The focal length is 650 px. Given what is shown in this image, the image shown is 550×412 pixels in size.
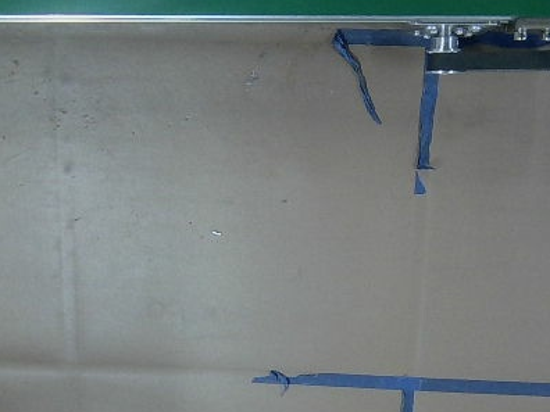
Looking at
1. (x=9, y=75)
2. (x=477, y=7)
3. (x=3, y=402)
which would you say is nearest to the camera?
(x=477, y=7)

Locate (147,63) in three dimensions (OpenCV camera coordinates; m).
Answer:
(-0.085, -0.095, 0.444)

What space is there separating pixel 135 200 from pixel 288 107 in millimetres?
125

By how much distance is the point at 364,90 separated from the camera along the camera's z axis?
0.432m

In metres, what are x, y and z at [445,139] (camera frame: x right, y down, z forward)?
(0.114, -0.045, 0.432)

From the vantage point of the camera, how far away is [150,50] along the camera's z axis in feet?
1.453

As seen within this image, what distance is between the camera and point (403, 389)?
45.9 cm

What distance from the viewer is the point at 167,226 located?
1.509 ft

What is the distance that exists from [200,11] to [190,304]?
0.674 ft

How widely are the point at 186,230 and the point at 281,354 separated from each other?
0.112m

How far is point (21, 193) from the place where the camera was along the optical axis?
0.466 meters

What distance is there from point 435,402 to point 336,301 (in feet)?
0.345

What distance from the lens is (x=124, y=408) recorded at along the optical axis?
483 millimetres

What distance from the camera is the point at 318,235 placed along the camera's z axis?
1.476 ft

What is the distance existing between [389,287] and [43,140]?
10.29 inches

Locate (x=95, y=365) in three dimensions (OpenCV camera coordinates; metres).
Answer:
(-0.133, 0.118, 0.480)

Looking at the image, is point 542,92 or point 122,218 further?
point 122,218

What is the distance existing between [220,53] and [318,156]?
9.4cm

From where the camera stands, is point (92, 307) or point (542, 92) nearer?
point (542, 92)

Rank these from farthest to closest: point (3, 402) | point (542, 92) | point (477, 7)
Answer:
point (3, 402), point (542, 92), point (477, 7)

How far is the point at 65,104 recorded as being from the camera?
0.454 metres

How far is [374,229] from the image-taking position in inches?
17.54
